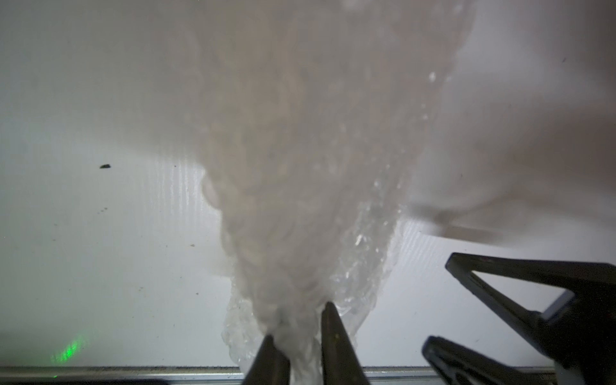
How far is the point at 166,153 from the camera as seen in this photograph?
0.120 meters

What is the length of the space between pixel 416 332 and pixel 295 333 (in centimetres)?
22.1

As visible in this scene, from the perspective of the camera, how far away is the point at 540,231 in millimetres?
190

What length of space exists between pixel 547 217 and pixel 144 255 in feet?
1.045

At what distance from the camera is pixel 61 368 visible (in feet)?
0.594

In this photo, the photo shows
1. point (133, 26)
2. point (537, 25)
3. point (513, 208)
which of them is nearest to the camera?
point (133, 26)

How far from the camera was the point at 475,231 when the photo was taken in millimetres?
179

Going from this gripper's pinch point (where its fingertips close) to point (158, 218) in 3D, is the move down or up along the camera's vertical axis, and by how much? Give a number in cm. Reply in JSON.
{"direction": "up", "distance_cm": 3.4}

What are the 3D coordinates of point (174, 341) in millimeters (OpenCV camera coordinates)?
(-115, 122, 187)

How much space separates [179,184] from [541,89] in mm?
230

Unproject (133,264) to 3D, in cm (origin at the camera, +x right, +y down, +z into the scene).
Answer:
(-12.0, 4.7, 14.8)

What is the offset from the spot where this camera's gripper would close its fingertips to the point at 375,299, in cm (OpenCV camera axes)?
(6.1, 4.0, 9.6)

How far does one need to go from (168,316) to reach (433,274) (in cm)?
22.9

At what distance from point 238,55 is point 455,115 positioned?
13.0cm

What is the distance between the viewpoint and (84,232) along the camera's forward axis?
0.134m

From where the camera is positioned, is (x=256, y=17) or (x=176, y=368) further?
(x=176, y=368)

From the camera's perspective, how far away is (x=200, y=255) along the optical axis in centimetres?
15.3

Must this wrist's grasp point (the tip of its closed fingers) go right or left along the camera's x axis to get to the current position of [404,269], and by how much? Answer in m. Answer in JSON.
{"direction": "right", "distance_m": 0.085}

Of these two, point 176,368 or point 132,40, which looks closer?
point 132,40

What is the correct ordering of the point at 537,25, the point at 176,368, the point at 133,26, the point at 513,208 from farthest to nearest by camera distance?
1. the point at 176,368
2. the point at 513,208
3. the point at 537,25
4. the point at 133,26

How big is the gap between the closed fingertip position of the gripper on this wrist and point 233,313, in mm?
113

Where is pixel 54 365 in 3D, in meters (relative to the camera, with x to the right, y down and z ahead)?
(-0.211, 0.136, 0.179)

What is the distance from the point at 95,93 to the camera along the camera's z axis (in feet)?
0.343

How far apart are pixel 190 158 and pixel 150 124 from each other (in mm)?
24

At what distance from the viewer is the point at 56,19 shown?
9.2cm

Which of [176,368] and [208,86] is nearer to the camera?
[208,86]

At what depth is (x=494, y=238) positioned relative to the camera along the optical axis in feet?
0.610
